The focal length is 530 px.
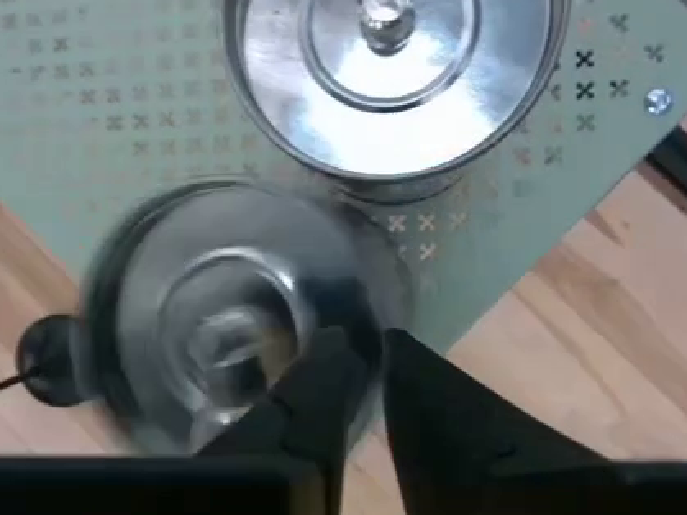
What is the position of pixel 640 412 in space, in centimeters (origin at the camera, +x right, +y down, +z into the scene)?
(18.7, 9.8, 34.4)

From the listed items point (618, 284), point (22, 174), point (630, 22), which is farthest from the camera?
point (618, 284)

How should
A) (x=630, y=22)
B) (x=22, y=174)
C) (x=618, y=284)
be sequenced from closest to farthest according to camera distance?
(x=630, y=22)
(x=22, y=174)
(x=618, y=284)

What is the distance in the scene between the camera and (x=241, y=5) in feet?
0.38

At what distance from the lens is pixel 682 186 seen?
0.32m

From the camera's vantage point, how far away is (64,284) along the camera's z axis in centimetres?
37.5

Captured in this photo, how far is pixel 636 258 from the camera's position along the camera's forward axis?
337 millimetres

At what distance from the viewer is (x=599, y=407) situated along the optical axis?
0.35m

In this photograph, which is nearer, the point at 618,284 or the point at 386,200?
the point at 386,200

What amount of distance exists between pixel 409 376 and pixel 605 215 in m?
0.30

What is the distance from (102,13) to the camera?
20.9 cm

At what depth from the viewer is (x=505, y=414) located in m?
0.07

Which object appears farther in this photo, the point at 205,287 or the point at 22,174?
the point at 22,174

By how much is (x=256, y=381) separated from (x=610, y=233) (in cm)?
29.8

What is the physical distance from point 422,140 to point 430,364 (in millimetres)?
51

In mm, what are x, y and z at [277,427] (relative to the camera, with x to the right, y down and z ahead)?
(-8, 21, 65)

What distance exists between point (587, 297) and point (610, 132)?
0.17m

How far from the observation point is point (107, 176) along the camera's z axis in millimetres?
212

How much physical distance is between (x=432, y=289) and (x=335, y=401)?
0.13 metres

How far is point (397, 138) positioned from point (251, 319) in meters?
0.05

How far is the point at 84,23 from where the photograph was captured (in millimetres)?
210

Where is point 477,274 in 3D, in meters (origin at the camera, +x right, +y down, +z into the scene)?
(0.049, 0.006, 0.200)

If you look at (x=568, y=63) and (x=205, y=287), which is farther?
(x=568, y=63)
